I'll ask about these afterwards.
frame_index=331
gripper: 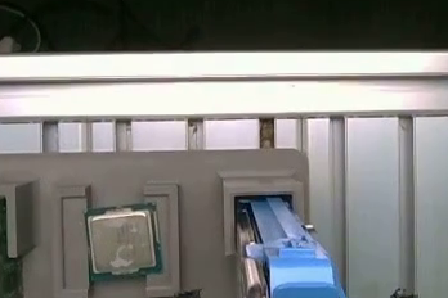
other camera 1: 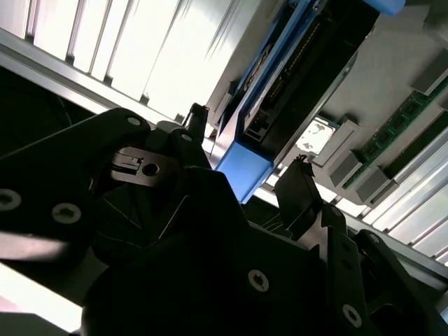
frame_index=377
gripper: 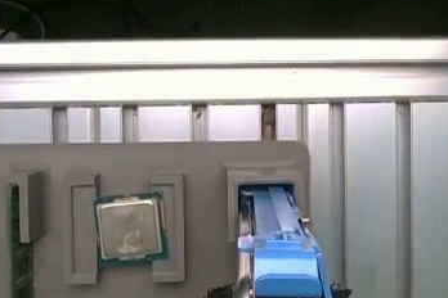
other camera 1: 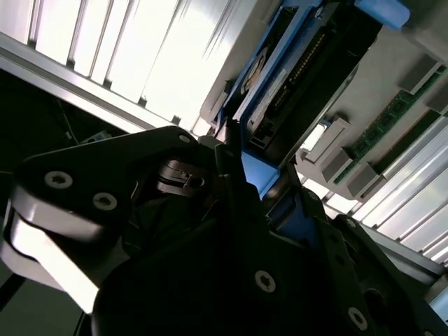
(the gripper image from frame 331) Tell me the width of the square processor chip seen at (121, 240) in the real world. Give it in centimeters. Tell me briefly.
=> Somewhere near 3.7 cm.
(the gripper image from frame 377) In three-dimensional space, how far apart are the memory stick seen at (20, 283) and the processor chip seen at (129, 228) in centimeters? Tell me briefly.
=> It's about 6.2 cm.
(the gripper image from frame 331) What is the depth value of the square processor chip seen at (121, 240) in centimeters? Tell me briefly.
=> Roughly 26.0 cm.
